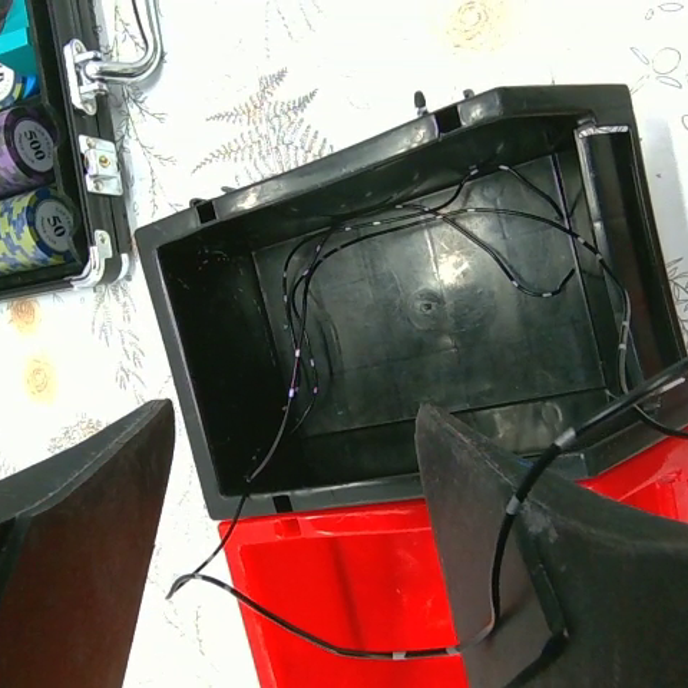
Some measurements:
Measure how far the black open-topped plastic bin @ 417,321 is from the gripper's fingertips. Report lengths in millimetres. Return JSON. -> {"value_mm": 124}
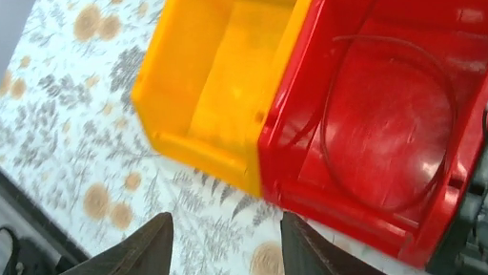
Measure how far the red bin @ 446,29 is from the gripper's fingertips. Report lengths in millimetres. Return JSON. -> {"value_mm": 229}
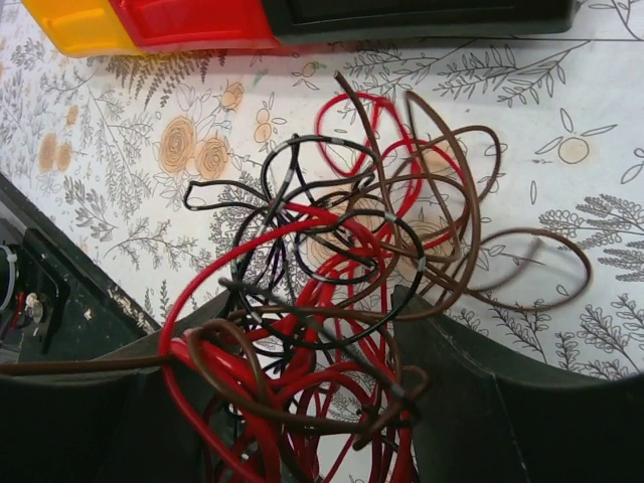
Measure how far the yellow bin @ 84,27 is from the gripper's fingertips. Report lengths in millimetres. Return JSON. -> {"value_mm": 268}
